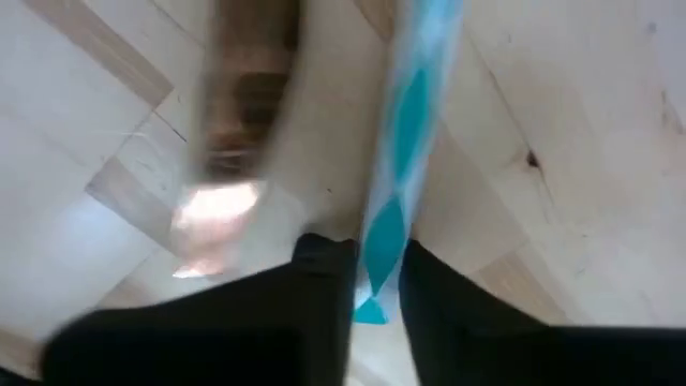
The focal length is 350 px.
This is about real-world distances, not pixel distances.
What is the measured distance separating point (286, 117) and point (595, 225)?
0.221 feet

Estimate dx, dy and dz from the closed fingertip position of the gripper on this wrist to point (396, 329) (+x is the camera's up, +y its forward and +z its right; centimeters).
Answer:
(-1.8, -1.5, 0.4)

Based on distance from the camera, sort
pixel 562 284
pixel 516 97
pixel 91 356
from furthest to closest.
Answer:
pixel 562 284 → pixel 516 97 → pixel 91 356

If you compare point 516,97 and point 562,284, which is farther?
point 562,284

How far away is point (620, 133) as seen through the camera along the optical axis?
0.208 ft

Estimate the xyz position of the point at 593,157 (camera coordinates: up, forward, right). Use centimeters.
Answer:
(0.7, 6.5, 4.7)

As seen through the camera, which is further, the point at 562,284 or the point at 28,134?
the point at 562,284

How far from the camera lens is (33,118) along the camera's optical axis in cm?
6.0

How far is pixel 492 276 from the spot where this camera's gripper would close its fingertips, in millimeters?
38

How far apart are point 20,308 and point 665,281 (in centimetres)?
15.5

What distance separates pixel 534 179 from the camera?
0.219ft

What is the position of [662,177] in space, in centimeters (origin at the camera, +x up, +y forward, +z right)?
(0.4, 6.9, 6.4)

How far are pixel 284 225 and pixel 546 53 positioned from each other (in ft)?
0.186

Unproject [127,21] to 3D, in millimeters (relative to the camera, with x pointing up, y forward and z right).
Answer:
(27, 54, -34)

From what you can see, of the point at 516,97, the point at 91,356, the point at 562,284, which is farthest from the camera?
the point at 562,284

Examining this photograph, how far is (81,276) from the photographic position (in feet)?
0.264

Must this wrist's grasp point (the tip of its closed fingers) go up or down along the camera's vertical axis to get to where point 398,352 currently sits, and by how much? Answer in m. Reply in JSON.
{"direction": "down", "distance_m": 0.026}

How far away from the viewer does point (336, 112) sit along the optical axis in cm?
6.2

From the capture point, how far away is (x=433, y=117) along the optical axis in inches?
2.66

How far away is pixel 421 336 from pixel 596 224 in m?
0.045

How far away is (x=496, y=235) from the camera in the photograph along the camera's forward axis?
7.4 cm

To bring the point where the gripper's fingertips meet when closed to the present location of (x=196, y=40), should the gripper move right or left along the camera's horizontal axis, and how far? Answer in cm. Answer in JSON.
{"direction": "left", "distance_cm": 3.4}

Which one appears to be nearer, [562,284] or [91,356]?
[91,356]

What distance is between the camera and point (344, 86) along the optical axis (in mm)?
60

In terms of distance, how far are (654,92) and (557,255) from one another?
3.6 centimetres

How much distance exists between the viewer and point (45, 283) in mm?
79

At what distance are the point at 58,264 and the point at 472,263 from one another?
93mm
